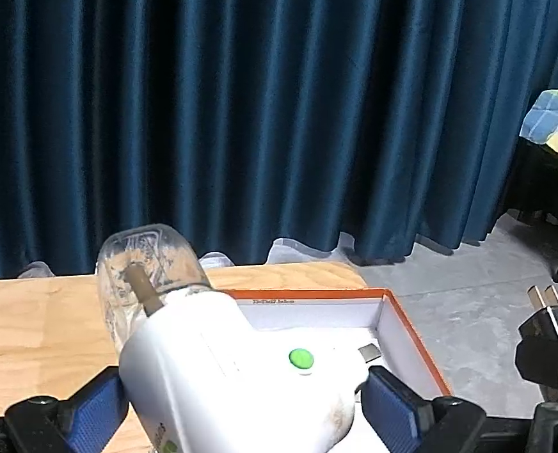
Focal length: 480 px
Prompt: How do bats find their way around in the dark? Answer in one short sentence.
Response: Many bats use echolocation, making calls and listening for the echoes.

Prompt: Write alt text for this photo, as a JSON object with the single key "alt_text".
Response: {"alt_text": "A robot gripper with blue pads holds a white device with a clear bottle near an orange-rimmed white box on a wooden table, with dark blue curtains behind."}

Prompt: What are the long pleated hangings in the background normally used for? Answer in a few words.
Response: Covering a window or blocking light

Prompt: Is the orange-rimmed white box at (400, 347) more than 10 inches from where the picture was taken?
Response: yes

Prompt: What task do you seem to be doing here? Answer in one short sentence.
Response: I seem to be moving a white device with a clear bottle into or out of an open box.

